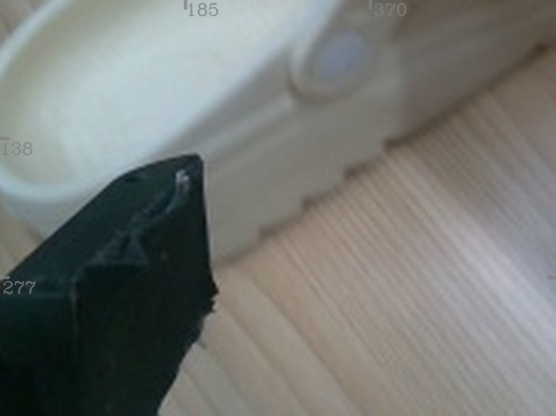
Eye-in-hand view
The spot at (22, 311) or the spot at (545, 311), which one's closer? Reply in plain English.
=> I'd say the spot at (22, 311).
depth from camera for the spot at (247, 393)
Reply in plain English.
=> Somewhere near 19.2 centimetres.
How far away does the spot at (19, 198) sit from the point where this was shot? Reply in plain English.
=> Close to 17.9 centimetres.
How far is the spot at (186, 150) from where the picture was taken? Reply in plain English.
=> The spot at (186, 150) sits about 16.9 centimetres away.
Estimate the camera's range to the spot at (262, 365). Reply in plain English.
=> 19.3 centimetres from the camera.
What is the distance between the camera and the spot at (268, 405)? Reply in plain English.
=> The depth is 18.9 centimetres.
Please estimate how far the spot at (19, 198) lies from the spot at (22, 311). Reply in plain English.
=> Just about 11.8 centimetres.
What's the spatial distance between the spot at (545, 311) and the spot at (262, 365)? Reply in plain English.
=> approx 8.0 centimetres
